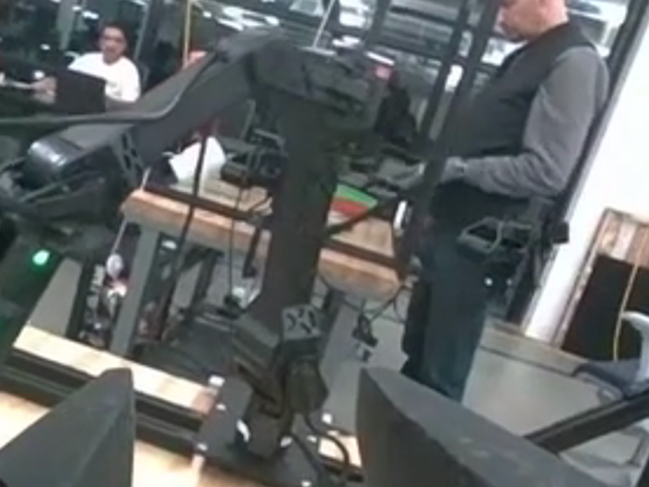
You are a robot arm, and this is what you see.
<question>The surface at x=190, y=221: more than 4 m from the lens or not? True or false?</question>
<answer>false</answer>
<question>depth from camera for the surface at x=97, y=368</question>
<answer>About 0.91 m.</answer>
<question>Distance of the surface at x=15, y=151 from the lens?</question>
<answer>About 0.55 m from the camera.</answer>
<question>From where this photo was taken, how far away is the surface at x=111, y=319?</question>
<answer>2.53 m from the camera.</answer>
